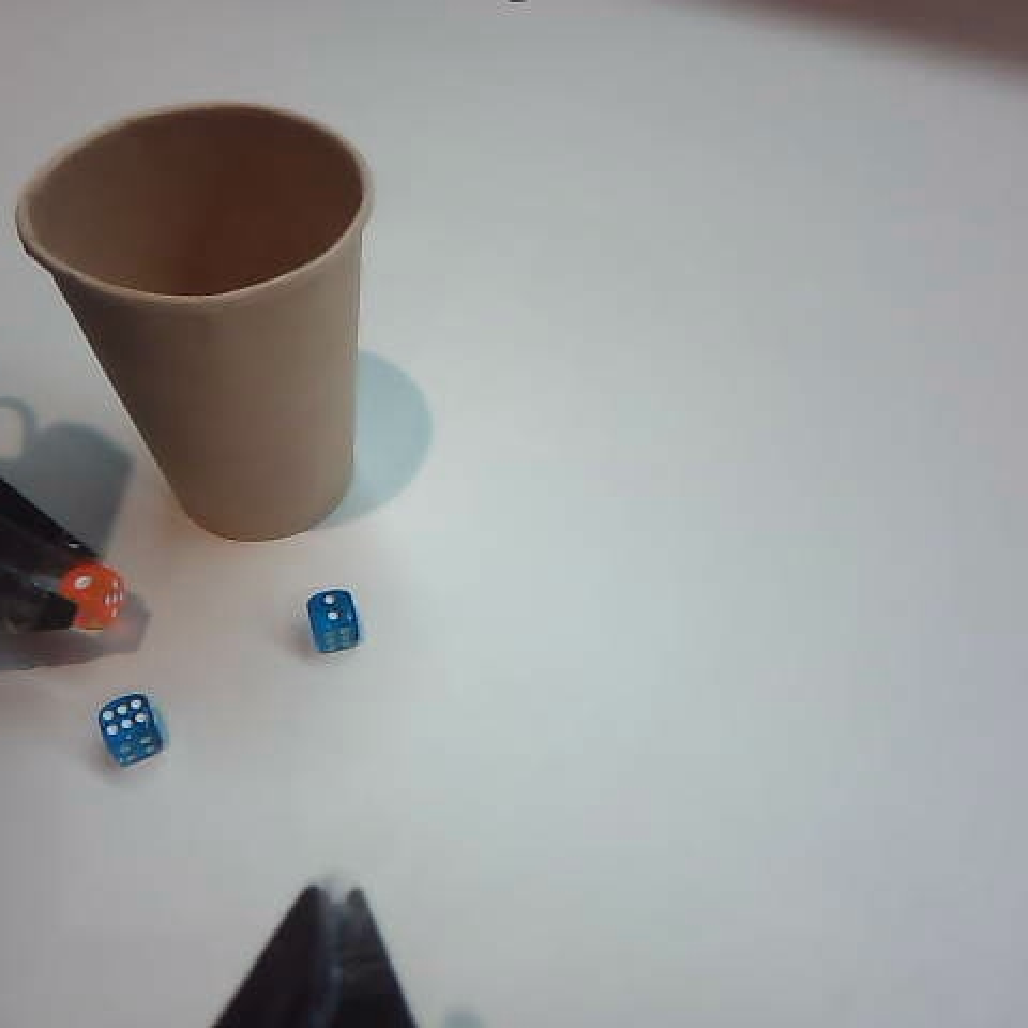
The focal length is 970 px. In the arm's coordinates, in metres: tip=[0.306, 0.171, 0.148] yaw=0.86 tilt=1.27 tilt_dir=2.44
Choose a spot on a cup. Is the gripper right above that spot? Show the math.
Cup: at (193, 234)
Spot straight below the gripper: below the picture
Error right in the picture ~ -0.058 m
Error up in the picture ~ 0.187 m
Picture right, in the arm's axes = (cos(yaw), sin(yaw)) = (cos(0.86), sin(0.86)) = (0.652, 0.758)
Picture up, in the arm's axes = (-sin(yaw), cos(yaw)) = (-0.758, 0.652)
Move = error right * picture right + error up * picture up = -0.058 * (0.652, 0.758) + 0.187 * (-0.758, 0.652) = (-0.180, 0.078) m
New position = tip + move = (0.306, 0.171) + (-0.180, 0.078) = (0.126, 0.249) m
Length of the move = sqrt((-0.180)**2 + 0.078**2) = 0.196 m
Lined up (within 0.02 m)? 0.196 >= 0.02, so no
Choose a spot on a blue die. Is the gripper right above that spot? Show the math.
Blue die: at (333, 615)
Spot straight below the gripper: below the picture
Error right in the picture ~ -0.018 m
Error up in the picture ~ 0.104 m
Picture right, in the arm's axes = (cos(yaw), sin(yaw)) = (cos(0.86), sin(0.86)) = (0.652, 0.758)
Picture up, in the arm's axes = (-sin(yaw), cos(yaw)) = (-0.758, 0.652)
Move = error right * picture right + error up * picture up = -0.018 * (0.652, 0.758) + 0.104 * (-0.758, 0.652) = (-0.091, 0.054) m
New position = tip + move = (0.306, 0.171) + (-0.091, 0.054) = (0.215, 0.225) m
Length of the move = sqrt((-0.091)**2 + 0.054**2) = 0.106 m
Lined up (within 0.02 m)? 0.106 >= 0.02, so no
